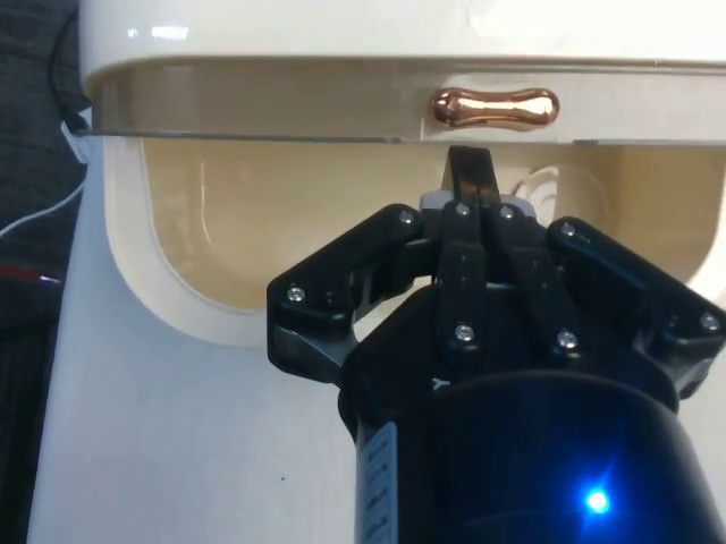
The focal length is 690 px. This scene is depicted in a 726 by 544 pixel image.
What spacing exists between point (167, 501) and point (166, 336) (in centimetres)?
12.5

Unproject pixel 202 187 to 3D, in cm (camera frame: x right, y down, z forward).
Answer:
(-11.7, -7.0, 49.9)

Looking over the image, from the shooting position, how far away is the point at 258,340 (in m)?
0.371

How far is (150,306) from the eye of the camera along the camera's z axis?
1.197ft

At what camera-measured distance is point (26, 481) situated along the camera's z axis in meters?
1.249

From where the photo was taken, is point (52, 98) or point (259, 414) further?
point (52, 98)

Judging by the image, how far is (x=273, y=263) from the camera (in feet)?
1.667

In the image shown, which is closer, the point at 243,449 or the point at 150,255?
the point at 150,255

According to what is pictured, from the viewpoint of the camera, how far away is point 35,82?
1.272 metres

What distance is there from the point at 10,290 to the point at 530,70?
1293mm

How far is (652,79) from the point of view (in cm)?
24.3

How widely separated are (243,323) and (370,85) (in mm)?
172

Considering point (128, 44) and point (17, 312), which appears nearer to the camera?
point (128, 44)

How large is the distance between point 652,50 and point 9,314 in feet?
4.343

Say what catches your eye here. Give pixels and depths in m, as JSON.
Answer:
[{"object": "handle", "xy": [494, 108], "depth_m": 0.241}]

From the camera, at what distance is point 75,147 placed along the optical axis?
4.145ft

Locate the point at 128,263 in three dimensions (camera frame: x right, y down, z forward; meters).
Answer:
(-0.123, -0.011, 0.360)

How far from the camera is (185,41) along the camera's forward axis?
0.766 ft
